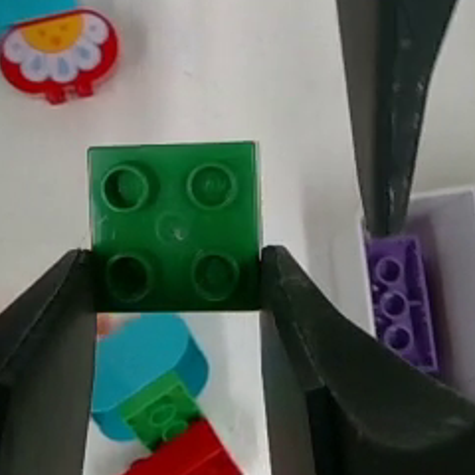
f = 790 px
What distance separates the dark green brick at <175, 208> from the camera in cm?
14.5 centimeters
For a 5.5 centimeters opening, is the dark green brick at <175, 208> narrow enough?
yep
